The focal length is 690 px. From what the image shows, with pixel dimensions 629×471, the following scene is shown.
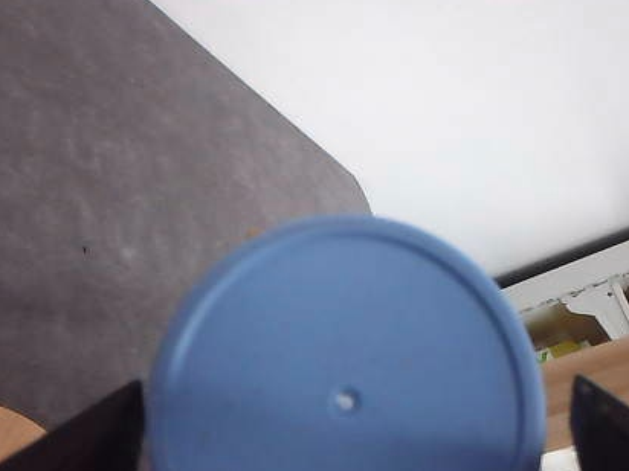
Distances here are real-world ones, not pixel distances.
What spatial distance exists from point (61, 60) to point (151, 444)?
17.81 inches

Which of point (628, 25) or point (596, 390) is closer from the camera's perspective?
point (596, 390)

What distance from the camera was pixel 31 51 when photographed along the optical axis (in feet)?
1.560

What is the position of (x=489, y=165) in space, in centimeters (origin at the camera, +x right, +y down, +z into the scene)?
(27.2, -11.0, 106.4)

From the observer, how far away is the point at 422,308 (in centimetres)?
10.8

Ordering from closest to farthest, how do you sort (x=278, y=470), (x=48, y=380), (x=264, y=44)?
(x=278, y=470), (x=48, y=380), (x=264, y=44)

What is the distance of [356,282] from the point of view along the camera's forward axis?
109 millimetres

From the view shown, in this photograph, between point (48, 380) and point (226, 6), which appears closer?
point (48, 380)

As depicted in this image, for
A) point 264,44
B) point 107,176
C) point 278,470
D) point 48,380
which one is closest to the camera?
point 278,470

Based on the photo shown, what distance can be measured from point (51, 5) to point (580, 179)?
922mm

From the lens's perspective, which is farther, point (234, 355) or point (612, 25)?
point (612, 25)

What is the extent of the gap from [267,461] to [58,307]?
0.332 meters

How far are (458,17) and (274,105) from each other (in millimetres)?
237

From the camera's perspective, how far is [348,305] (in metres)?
0.108

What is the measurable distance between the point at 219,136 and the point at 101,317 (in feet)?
0.936

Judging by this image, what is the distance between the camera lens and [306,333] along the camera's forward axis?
107mm

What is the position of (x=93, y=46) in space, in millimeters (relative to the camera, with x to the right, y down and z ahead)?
(-168, -145, 545)

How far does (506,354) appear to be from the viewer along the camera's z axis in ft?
0.343

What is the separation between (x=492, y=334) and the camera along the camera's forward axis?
106 mm

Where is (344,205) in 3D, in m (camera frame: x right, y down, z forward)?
(0.040, -0.041, 0.938)

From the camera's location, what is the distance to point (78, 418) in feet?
0.363

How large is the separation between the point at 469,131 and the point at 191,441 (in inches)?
36.04

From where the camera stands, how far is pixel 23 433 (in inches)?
13.14
